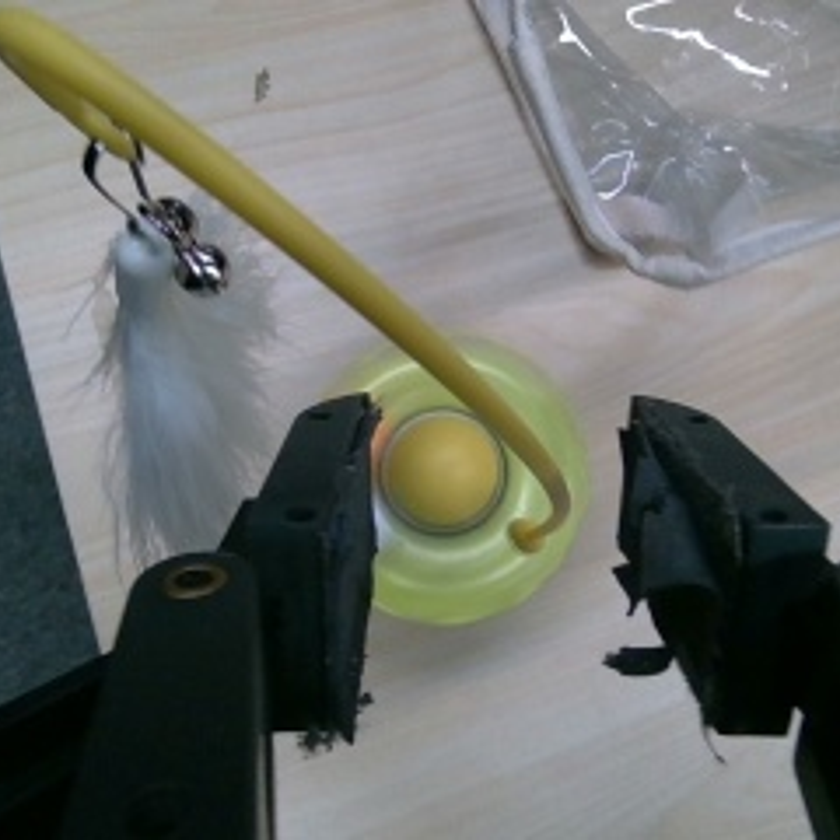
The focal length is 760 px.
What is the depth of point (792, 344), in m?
0.307
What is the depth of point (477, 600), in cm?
22.7
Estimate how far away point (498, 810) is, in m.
0.256
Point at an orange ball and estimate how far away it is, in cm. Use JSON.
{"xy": [442, 470], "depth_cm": 21.4}
